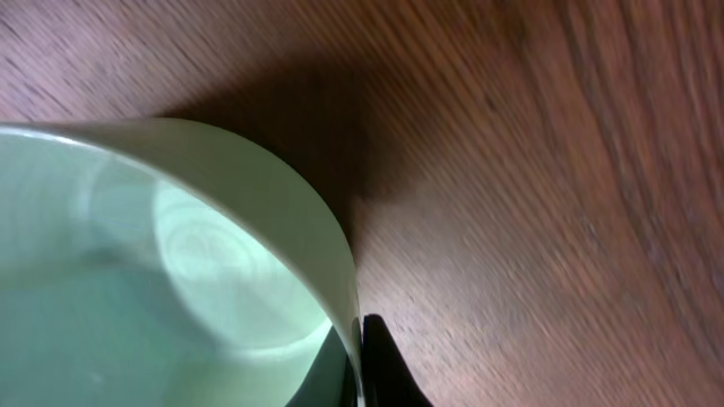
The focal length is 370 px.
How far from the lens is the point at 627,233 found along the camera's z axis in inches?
4.08

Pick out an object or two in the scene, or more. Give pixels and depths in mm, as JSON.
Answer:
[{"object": "pale green bowl", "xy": [170, 260], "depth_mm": 126}]

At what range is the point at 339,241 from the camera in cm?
10.7

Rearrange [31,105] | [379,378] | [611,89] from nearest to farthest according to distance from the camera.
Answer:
[379,378], [611,89], [31,105]

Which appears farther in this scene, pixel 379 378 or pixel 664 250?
pixel 664 250

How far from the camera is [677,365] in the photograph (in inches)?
4.91

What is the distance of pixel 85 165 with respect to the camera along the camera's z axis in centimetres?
10.6

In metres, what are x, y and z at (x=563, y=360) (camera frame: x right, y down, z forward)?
(0.072, 0.056, 0.130)

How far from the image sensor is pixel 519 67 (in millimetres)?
86

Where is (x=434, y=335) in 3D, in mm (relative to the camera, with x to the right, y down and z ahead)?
(26, 47, 132)

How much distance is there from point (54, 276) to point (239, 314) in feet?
0.19

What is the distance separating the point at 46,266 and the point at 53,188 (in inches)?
1.02

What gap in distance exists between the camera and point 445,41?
86mm

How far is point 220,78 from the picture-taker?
0.10 meters

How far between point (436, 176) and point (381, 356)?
5.2 centimetres

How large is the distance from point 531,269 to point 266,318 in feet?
0.29

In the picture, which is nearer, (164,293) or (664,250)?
(664,250)

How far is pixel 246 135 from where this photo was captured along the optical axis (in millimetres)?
103
